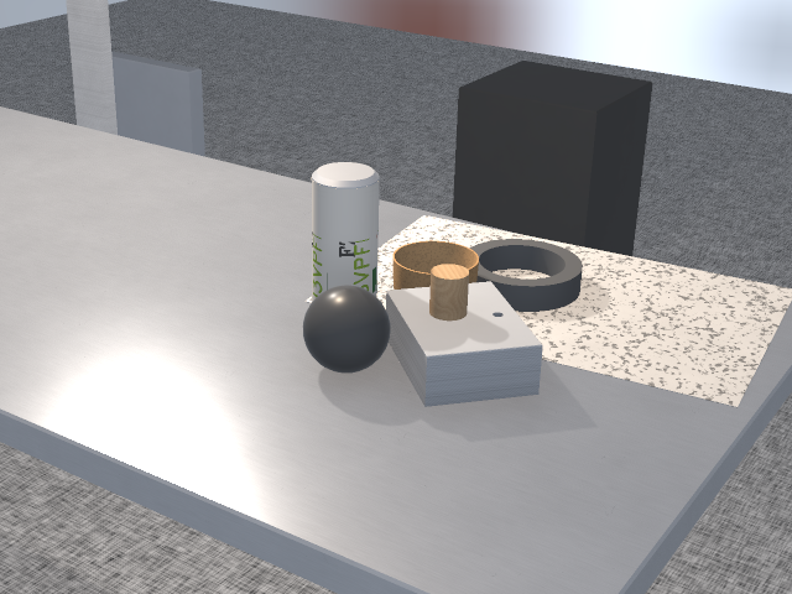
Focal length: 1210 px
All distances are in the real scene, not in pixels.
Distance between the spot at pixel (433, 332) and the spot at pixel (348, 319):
6.5 cm
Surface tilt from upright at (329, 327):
26 degrees
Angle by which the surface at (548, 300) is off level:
90 degrees
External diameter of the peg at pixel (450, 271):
2.9 cm
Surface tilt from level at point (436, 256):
87 degrees
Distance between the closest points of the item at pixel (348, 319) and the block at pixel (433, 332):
1.0 cm
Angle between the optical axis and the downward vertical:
65 degrees
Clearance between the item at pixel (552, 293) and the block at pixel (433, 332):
3.8 cm
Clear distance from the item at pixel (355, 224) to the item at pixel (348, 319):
1.3 cm
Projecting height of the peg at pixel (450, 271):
3.4 cm
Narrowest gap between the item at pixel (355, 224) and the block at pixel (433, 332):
1.2 cm
